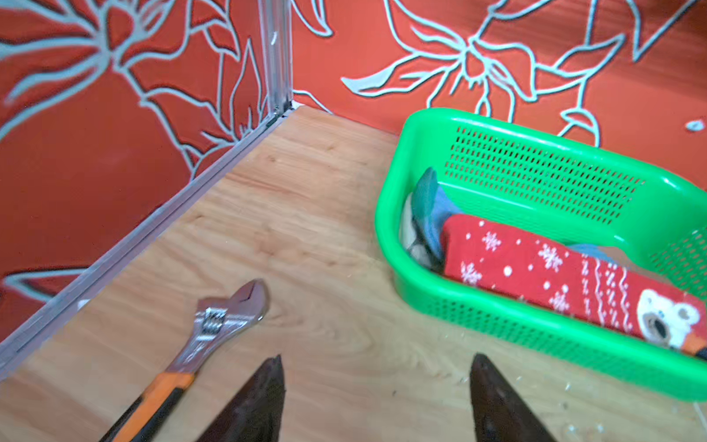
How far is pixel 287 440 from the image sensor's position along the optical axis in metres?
0.225

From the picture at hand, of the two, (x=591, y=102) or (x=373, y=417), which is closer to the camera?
(x=373, y=417)

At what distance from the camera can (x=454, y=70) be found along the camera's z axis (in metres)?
0.432

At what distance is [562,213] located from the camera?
0.393 metres

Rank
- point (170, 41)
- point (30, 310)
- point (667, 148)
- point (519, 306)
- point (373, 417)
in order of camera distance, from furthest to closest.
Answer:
1. point (667, 148)
2. point (170, 41)
3. point (30, 310)
4. point (373, 417)
5. point (519, 306)

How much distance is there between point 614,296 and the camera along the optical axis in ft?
0.843

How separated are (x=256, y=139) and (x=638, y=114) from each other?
576 millimetres

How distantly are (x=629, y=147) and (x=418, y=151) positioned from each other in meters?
0.331

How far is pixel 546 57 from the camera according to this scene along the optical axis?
0.379 meters

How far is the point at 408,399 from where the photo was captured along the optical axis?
0.249 m

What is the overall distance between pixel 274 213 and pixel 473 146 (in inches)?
10.58

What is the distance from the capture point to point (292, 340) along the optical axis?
26.9cm

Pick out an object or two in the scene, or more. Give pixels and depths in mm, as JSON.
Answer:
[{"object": "blue sock", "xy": [430, 203], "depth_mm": 283}, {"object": "adjustable wrench", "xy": [218, 317], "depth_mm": 263}]

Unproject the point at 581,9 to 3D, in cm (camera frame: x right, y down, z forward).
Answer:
(28.2, -24.6, 33.5)

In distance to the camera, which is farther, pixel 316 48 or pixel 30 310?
pixel 316 48

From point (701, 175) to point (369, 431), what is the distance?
56.2 centimetres

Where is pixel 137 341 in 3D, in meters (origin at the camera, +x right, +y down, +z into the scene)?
(-0.172, 0.089, 0.255)

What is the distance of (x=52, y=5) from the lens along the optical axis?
0.752 ft
